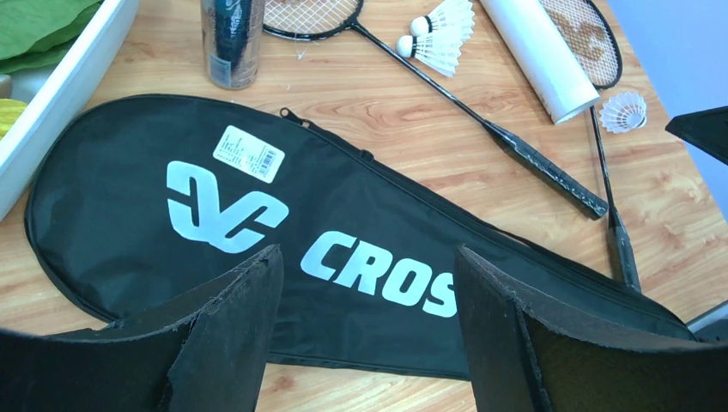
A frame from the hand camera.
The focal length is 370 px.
1. If each half of the frame held a separate inventory, which half's inventory, left or right, would be missing the can near x=228, y=27?
right
2. To make space for a caption beside the can near x=228, y=27, away from the white feather shuttlecock near x=433, y=47, should the image be padded on the right or left edge?
left
3. Does the white feather shuttlecock near x=433, y=47 fail to be farther from the lens than the can near x=228, y=27?
no
4. In the camera image, with column numbers increasing rightward, does the white feather shuttlecock near x=433, y=47 have a smaller or larger column number than the gripper?
larger
